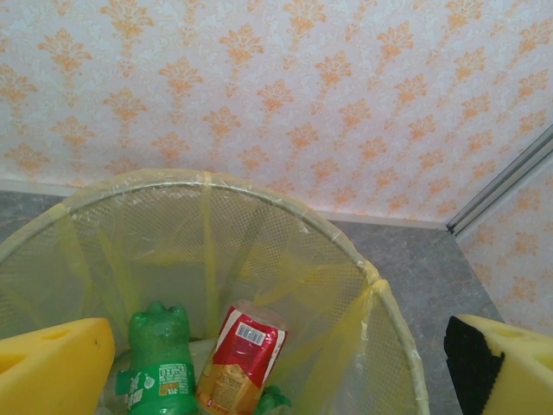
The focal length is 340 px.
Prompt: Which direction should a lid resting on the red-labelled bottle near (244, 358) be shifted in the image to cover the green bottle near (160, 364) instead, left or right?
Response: left

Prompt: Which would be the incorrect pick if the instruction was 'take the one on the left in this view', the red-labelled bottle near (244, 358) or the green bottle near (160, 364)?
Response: the red-labelled bottle

